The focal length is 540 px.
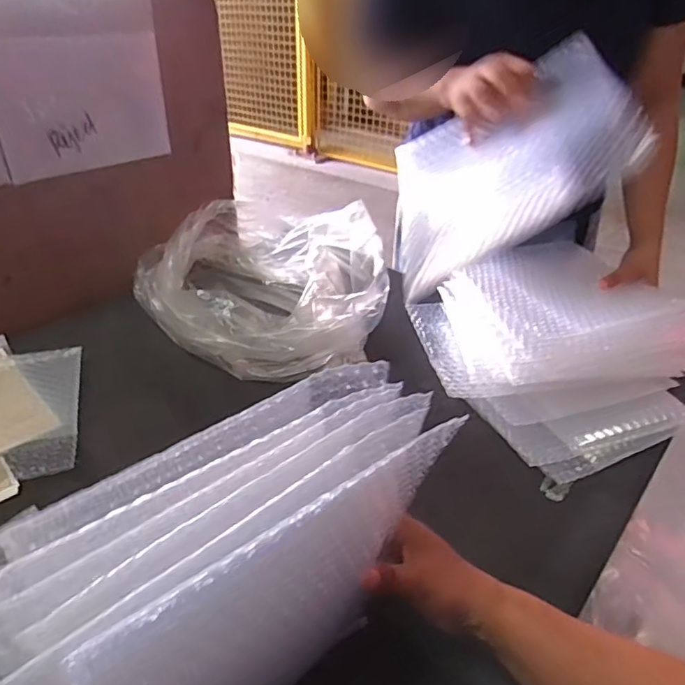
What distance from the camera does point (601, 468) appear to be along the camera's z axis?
0.60 m

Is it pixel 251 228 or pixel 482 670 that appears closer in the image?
pixel 482 670

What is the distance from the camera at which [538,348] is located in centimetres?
63.8

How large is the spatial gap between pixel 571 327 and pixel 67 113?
0.72 meters

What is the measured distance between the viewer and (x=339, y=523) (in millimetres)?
270

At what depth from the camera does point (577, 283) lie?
77.8 centimetres

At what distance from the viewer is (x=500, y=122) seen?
0.56m

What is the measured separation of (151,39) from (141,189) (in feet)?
0.71

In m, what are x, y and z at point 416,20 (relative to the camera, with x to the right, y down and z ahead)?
(0.110, -0.477, 0.821)

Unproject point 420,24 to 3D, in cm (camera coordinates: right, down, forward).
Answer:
(11.5, -47.0, 81.9)

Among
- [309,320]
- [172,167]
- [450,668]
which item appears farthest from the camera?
[172,167]

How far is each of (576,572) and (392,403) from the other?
35.2 cm

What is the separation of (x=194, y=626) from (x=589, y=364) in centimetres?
58.8

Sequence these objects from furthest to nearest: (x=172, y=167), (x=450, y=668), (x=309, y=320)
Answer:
(x=172, y=167) → (x=309, y=320) → (x=450, y=668)

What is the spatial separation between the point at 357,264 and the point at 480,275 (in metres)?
0.18

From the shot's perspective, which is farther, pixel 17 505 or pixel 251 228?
pixel 251 228

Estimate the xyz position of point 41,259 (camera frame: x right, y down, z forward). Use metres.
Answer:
(-0.456, -0.125, 0.813)

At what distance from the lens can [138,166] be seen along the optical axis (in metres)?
0.87

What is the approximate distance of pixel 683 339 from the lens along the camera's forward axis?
712mm

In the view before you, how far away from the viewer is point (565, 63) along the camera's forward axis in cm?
55.9

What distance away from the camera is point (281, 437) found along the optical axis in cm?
28.9

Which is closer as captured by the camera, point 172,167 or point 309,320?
point 309,320

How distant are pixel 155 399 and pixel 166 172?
1.242ft
